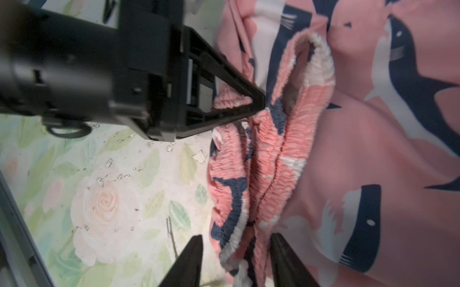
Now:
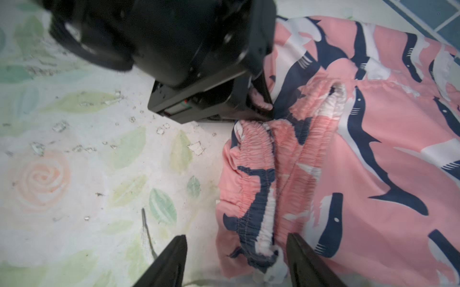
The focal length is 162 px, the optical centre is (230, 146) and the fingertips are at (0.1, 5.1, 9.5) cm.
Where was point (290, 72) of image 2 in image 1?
[277, 41]
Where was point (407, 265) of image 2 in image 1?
out of view
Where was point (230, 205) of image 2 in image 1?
[217, 214]
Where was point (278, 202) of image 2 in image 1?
[258, 208]
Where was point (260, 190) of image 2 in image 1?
[232, 201]
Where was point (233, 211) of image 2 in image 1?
[217, 221]
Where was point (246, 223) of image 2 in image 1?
[223, 234]
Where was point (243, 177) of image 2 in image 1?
[218, 187]
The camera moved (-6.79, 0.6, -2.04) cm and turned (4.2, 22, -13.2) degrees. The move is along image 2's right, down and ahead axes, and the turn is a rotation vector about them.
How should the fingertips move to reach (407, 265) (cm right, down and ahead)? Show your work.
Match in image 1: out of view, so can't triangulate
Estimated depth ≈ 12.4 cm
Right of the camera ≈ 13.7 cm
Down from the camera ≈ 8.6 cm
From the fingertips = (right, down, depth) - fingertips = (13.7, 8.6, 12.4) - (0.1, 5.1, 9.5) = (13.6, 3.5, 2.9) cm
If I closed now, would that point be between the fingertips? no
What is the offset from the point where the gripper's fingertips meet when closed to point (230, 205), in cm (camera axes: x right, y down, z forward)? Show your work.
Match in image 1: (217, 214)
Lens distortion: small
Corrected for the turn = (217, 214) rotated by (-4.2, -22, 13.2) degrees = (127, 226)
Shift in x = 127 - 230 = -103 px
Pixels from centre = 127 - 230 = -103 px
Depth = (focal length × move right - pixels from centre × move ahead) / shift = (162 × (-6.79) - (-103) × (-2.04)) / (-103) = (-1099.98 - 210.12) / (-103) = -1310.1 / (-103) = 12.7 cm
Right of the camera ≈ 0.0 cm
Down from the camera ≈ 4.3 cm
From the fingertips = (right, down, depth) - fingertips = (0.0, 4.3, 12.7) - (0.1, 5.1, 9.5) = (-0.1, -0.8, 3.2) cm
If I closed now, would that point be between the fingertips? no
